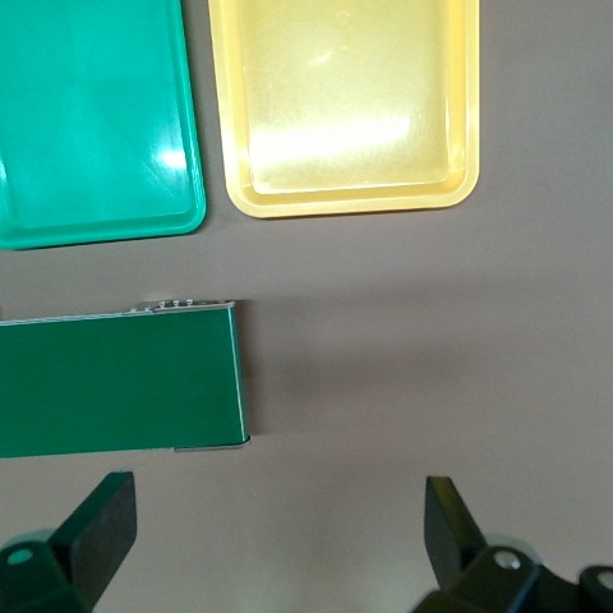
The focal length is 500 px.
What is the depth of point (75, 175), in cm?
54.9
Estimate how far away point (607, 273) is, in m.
0.557
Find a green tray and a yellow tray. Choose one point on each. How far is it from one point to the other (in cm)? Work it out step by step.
Green tray: pixel (72, 96), depth ≈ 53.2 cm
Yellow tray: pixel (349, 96), depth ≈ 52.6 cm
Difference in the image plane ≈ 30.0 cm
Depth difference = 53.2 − 52.6 = 0.6 cm
Total distance = √(difference in the image plane² + depth difference²) = √(30.0² + 0.6²) = 30.0 cm
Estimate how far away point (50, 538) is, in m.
0.113
